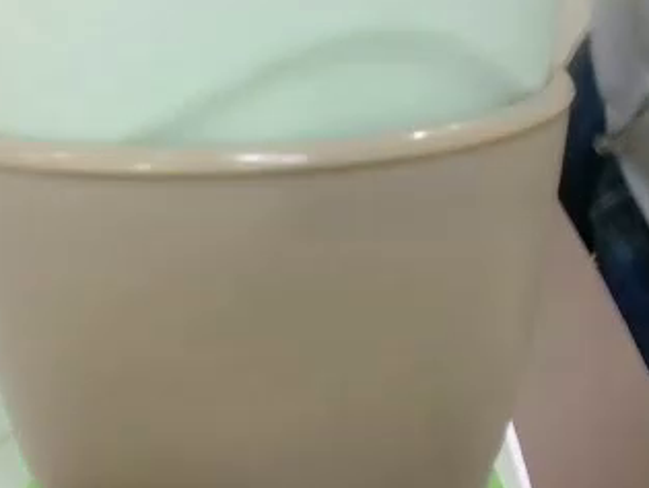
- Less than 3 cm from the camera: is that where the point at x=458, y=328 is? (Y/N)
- N
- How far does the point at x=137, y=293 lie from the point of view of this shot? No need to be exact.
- 6 cm
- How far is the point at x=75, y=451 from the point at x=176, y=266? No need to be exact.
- 3 cm
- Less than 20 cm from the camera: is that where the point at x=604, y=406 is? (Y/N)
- N
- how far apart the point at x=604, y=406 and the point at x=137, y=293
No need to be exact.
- 45 cm
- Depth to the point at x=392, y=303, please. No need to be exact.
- 7 cm
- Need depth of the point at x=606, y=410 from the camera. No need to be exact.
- 45 cm
